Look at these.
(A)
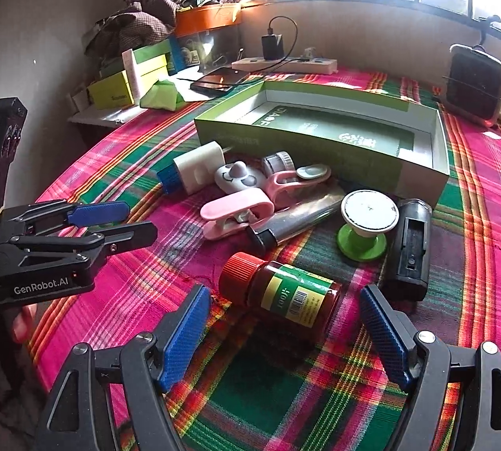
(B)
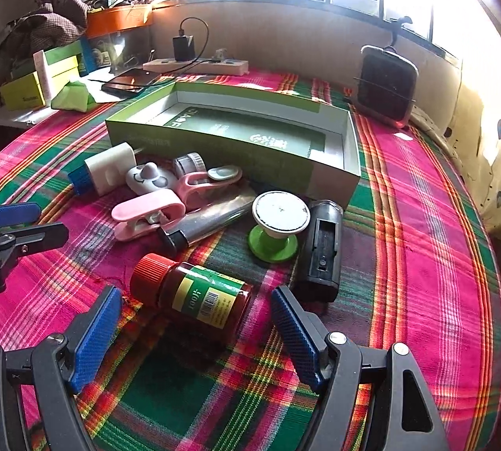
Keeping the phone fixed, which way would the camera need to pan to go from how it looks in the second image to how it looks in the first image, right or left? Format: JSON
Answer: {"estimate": "left"}
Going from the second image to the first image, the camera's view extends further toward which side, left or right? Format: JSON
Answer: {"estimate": "left"}
